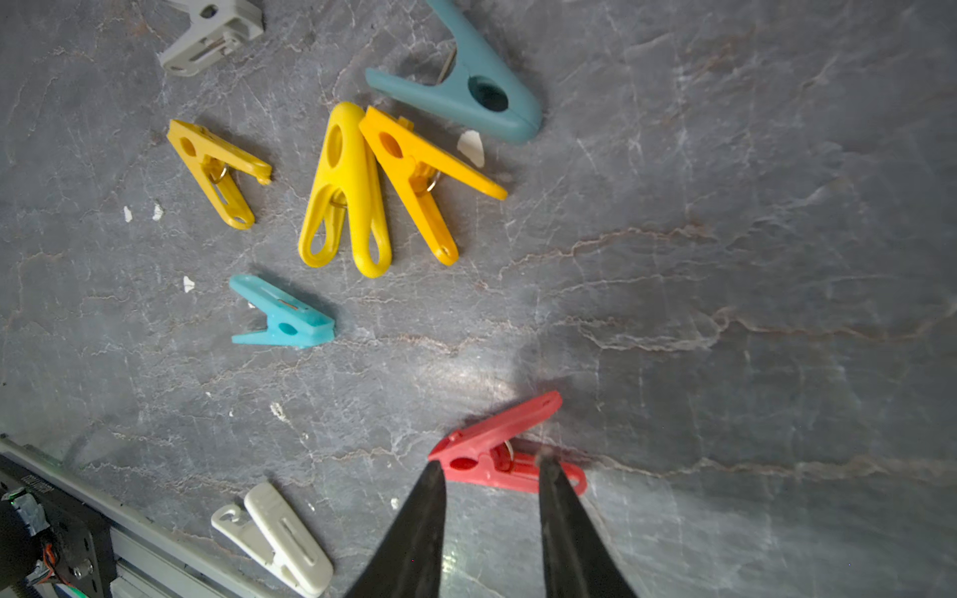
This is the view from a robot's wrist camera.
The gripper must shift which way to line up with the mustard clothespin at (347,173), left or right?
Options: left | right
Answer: left
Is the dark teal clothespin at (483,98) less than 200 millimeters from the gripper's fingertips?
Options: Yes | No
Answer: Yes
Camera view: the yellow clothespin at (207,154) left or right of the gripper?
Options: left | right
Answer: left
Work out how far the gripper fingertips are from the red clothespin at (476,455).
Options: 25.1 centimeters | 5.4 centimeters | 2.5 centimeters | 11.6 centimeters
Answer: 2.5 centimeters
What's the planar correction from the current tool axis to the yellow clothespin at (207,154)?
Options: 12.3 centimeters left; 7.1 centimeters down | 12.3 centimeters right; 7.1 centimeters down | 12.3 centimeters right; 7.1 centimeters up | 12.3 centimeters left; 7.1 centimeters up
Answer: 12.3 centimeters left; 7.1 centimeters up
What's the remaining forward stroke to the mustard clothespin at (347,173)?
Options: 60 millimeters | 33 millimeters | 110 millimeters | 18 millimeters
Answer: 60 millimeters
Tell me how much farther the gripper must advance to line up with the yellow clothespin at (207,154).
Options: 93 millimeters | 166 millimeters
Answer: 93 millimeters
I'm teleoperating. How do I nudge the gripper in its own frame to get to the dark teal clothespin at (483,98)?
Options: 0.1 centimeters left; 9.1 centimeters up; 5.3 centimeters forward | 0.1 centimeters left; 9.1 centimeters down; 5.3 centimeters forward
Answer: 0.1 centimeters left; 9.1 centimeters up; 5.3 centimeters forward
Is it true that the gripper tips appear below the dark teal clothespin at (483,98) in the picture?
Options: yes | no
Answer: yes
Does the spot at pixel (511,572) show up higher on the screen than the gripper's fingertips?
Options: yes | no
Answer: no
